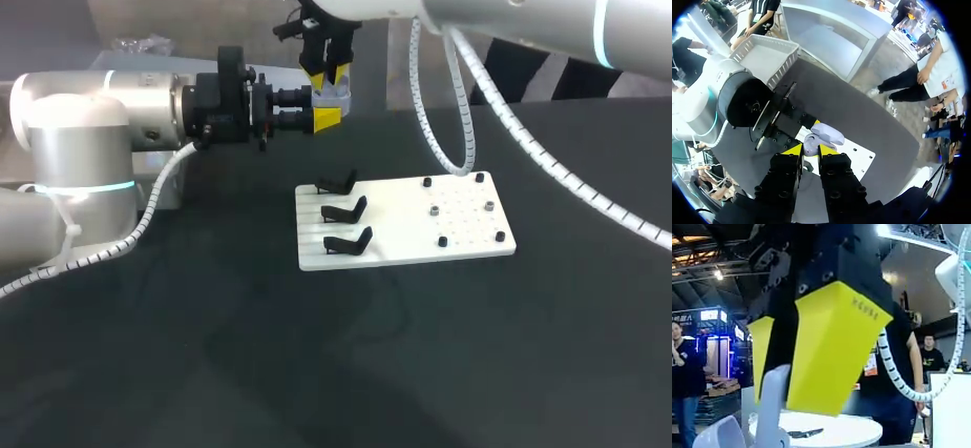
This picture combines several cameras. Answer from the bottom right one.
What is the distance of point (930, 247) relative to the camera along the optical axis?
3.65 metres

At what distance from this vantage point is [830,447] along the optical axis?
71.3 centimetres

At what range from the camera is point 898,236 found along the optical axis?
3.51 m

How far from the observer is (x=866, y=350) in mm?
76

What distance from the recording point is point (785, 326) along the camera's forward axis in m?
0.11

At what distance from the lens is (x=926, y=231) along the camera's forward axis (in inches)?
139.97

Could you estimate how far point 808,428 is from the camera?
0.98 metres

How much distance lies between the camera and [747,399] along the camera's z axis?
1.47 m

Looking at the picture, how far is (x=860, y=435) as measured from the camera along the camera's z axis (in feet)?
2.88
